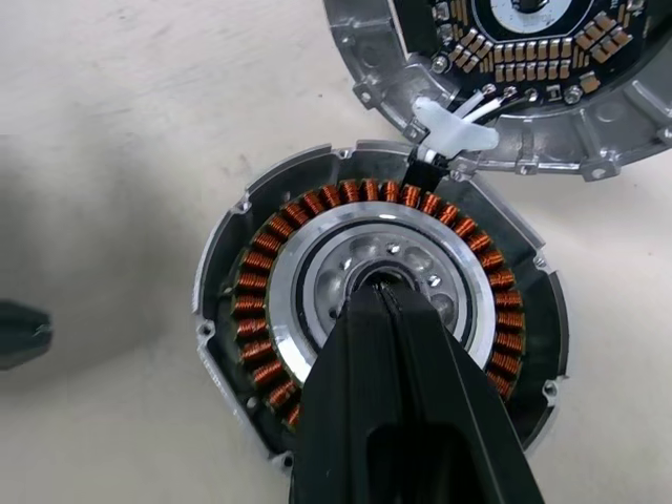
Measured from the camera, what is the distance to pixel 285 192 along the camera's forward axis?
4.97 inches

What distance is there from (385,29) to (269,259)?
6.8 cm

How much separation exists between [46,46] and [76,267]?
0.104 metres

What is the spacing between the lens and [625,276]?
0.149m

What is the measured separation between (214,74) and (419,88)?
0.313 feet

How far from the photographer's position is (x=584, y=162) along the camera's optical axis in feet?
0.360

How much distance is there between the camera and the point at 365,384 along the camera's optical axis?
0.201 ft

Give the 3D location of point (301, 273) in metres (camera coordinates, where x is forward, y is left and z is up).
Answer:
(0.112, 0.009, -0.006)

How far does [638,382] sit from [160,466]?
14.8 cm

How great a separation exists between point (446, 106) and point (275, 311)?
0.245ft

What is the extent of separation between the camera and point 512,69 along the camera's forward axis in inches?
4.13

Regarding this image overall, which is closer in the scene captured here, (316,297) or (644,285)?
(316,297)

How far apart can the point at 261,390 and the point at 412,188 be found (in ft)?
0.248

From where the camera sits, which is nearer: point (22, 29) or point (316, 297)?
point (316, 297)

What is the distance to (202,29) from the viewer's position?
0.592 feet

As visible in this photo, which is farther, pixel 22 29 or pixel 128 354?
pixel 22 29

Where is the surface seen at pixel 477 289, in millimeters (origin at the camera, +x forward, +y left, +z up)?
(117, -41, -11)

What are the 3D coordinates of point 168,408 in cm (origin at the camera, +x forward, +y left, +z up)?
(11.4, 4.6, -4.4)

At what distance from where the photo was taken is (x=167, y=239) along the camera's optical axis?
5.33 inches

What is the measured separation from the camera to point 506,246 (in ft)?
0.414

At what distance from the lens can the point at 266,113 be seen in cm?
16.4
